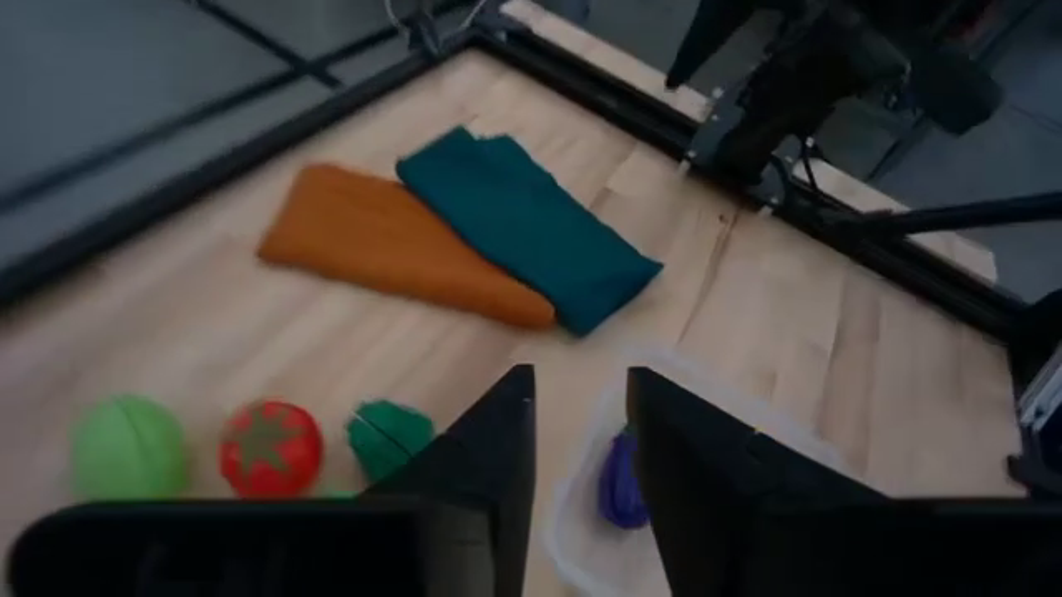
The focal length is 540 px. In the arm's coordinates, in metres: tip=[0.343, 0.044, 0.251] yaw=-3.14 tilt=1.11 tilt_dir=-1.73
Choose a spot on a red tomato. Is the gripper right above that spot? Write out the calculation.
Red tomato: pixel (271, 450)
Going straight down, the gripper lands: below the picture
Offset right in the picture ≈ -0.094 m
Offset up in the picture ≈ 0.076 m
Picture right, in the arm's axes = (cos(yaw), sin(yaw)) = (cos(-3.14), sin(-3.14)) = (-1.000, -0.002)
Picture up, in the arm's axes = (-sin(yaw), cos(yaw)) = (0.002, -1.000)
Move = offset right * picture right + offset up * picture up = -0.094 * (-1.000, -0.002) + 0.076 * (0.002, -1.000) = (0.094, -0.076) m
Target = tip + move = (0.343, 0.044) + (0.094, -0.076) = (0.437, -0.032) m
Length of the move = sqrt(0.094^2 + (-0.076)^2) = 0.121 m
Lined up (within 0.02 m)? 0.121 >= 0.02, so no
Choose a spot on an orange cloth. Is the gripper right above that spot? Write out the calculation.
Orange cloth: pixel (355, 231)
Going straight down, the gripper lands: below the picture
Offset right in the picture ≈ -0.093 m
Offset up in the picture ≈ 0.281 m
Picture right, in the arm's axes = (cos(yaw), sin(yaw)) = (cos(-3.14), sin(-3.14)) = (-1.000, -0.002)
Picture up, in the arm's axes = (-sin(yaw), cos(yaw)) = (0.002, -1.000)
Move = offset right * picture right + offset up * picture up = -0.093 * (-1.000, -0.002) + 0.281 * (0.002, -1.000) = (0.094, -0.281) m
Target = tip + move = (0.343, 0.044) + (0.094, -0.281) = (0.437, -0.237) m
Length of the move = sqrt(0.094^2 + (-0.281)^2) = 0.296 m
Lined up (within 0.02 m)? 0.296 >= 0.02, so no
